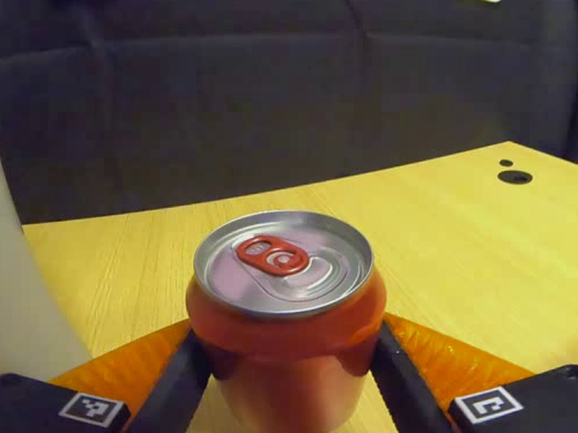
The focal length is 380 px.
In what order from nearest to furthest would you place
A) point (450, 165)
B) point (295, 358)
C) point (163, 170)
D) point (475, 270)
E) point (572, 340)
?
1. point (295, 358)
2. point (572, 340)
3. point (475, 270)
4. point (163, 170)
5. point (450, 165)

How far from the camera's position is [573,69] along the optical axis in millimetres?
530

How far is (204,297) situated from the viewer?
110 millimetres

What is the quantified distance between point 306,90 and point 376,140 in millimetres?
145

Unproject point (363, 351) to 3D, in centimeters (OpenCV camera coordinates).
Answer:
(2.4, 5.2, 11.5)

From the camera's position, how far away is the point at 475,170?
522 mm

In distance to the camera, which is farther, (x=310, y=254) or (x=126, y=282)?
(x=126, y=282)

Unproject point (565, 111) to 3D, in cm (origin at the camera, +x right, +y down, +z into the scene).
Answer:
(58.9, -21.9, 59.0)

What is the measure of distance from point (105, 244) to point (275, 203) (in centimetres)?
23.0

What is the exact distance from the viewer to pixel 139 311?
31.7cm

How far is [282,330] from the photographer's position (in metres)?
0.100

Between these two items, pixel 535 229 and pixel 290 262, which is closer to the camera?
pixel 290 262

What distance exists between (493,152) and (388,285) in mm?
413

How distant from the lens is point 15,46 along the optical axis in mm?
297

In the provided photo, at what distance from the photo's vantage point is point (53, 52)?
32.2 cm

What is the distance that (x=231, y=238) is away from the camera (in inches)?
4.85

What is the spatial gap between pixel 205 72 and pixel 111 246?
267mm

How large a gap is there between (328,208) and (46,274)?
1.188 feet

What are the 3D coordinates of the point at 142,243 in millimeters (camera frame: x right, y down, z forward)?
(-176, 42, 424)

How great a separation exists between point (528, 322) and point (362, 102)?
0.380 meters

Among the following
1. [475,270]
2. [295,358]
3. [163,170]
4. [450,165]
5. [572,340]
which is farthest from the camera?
[450,165]

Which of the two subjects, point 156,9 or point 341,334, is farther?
point 156,9

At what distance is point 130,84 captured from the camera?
1.245ft
